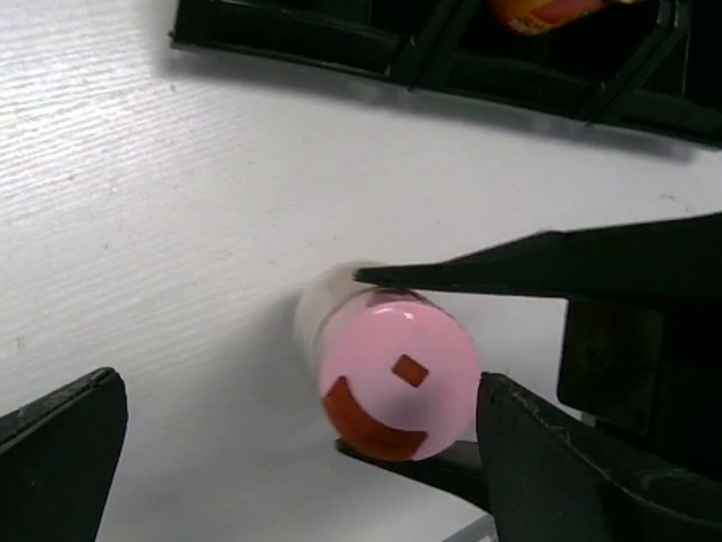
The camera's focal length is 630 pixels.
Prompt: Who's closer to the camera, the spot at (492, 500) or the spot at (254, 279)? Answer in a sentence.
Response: That's the spot at (492, 500).

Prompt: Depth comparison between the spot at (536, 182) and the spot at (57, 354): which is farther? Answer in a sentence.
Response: The spot at (536, 182) is the farther one.

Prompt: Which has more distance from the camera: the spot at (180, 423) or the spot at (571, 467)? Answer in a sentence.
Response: My answer is the spot at (180, 423).

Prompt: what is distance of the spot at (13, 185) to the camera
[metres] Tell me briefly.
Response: Close to 0.271 m.

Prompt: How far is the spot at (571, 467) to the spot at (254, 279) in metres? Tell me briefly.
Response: Estimated: 0.247 m.

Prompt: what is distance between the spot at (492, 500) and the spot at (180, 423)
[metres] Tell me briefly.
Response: approx 0.211 m

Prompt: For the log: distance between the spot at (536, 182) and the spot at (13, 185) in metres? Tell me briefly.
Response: Around 0.293 m, point to point.

